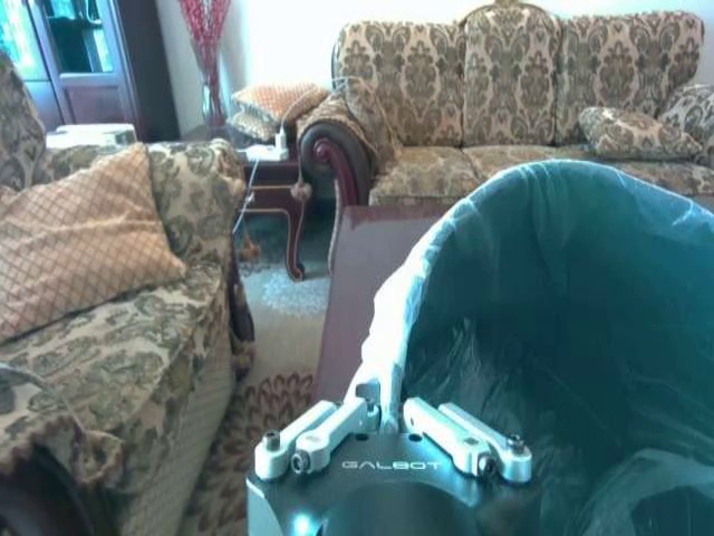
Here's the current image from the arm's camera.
Input: Less than 900 millimeters from the camera: is that where the spot at [372, 29] is? Yes or no?
Output: No
Input: Which one is more distant from the lens: the spot at [484, 139] or the spot at [151, 150]?
Output: The spot at [484, 139]
Input: For the spot at [679, 74] and the spot at [126, 490], whose distance to the camera is larger?
Output: The spot at [679, 74]
